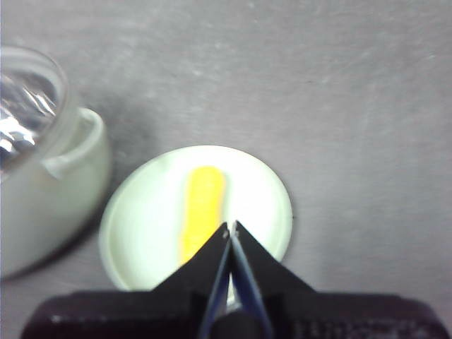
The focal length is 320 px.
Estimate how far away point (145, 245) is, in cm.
35.3
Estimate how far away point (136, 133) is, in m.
0.47
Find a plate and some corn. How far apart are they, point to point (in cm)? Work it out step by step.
Plate: pixel (142, 226), depth ~ 36.7 cm
Corn: pixel (201, 207), depth ~ 33.6 cm
Difference across the image ~ 7.5 cm
Depth difference = 36.7 - 33.6 = 3.1 cm
Straight-line distance = sqrt(difference across the image**2 + depth difference**2) = sqrt(7.5**2 + 3.1**2) = 8.1 cm
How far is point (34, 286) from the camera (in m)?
0.34
